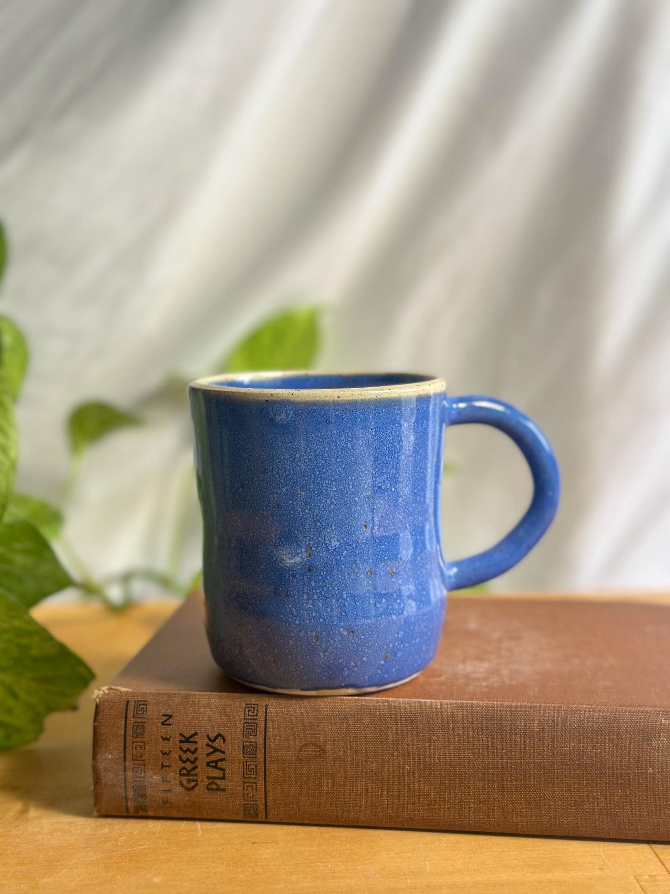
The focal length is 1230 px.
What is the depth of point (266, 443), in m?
0.396
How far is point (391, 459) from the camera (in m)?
0.400
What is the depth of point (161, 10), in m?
0.578
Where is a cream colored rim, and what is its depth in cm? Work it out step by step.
Position in the image: (317, 392)
Endpoints: (190, 385), (444, 387)
Size in the image = sqrt((444 - 190)^2 + (387 - 385)^2) = 254 px
Actual size: about 8.2 cm
Depth = focal length * actual size / size in the image = 1230 * 8.2 / 254 = 39.7 cm
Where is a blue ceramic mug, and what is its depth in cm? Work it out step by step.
Position in the image: (339, 523)
Endpoints: (245, 681), (425, 376)
Size in the image = sqrt((425 - 245)^2 + (681 - 376)^2) = 354 px
Actual size: about 11.6 cm
Depth = focal length * actual size / size in the image = 1230 * 11.6 / 354 = 40.3 cm
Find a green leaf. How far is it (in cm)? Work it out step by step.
Position in the image: (279, 343)
Endpoints: (223, 368), (318, 325)
Size in the image = sqrt((318 - 223)^2 + (368 - 325)^2) = 104 px
Actual size: about 5.1 cm
Depth = focal length * actual size / size in the image = 1230 * 5.1 / 104 = 60.3 cm
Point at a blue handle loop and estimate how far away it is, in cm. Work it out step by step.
Position in the image: (541, 493)
Endpoints: (501, 573), (510, 405)
Size in the image = sqrt((510 - 501)^2 + (573 - 405)^2) = 168 px
Actual size: about 6.0 cm
Depth = focal length * actual size / size in the image = 1230 * 6.0 / 168 = 43.9 cm
